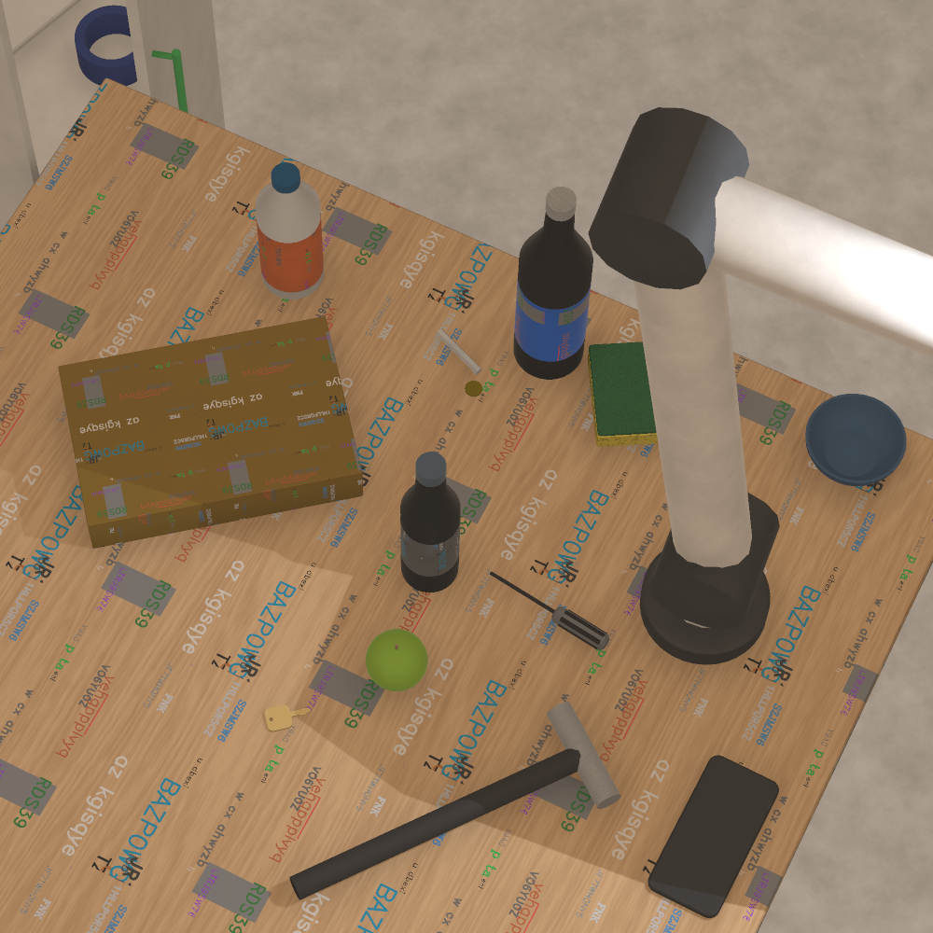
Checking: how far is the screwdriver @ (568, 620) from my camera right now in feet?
9.6
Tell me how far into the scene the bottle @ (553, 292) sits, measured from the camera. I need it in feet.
9.6
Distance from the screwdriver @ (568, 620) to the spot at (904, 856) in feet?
3.4
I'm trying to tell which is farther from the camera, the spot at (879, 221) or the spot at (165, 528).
spot at (879, 221)
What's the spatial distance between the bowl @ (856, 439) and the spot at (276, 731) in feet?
2.3
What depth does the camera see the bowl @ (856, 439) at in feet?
10.0
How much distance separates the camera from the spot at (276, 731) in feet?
9.5
